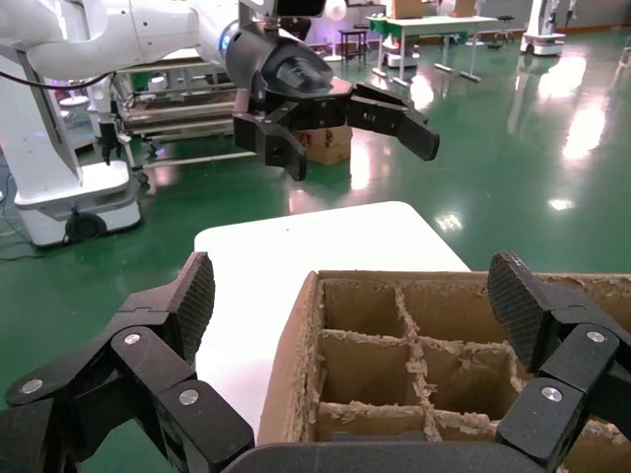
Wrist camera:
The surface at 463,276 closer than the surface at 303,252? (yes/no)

yes

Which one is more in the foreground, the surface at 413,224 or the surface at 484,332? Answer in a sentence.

The surface at 484,332 is the nearer one.

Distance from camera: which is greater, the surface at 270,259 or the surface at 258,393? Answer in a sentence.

That's the surface at 270,259.

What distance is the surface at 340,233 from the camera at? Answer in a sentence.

That's 1087 mm.

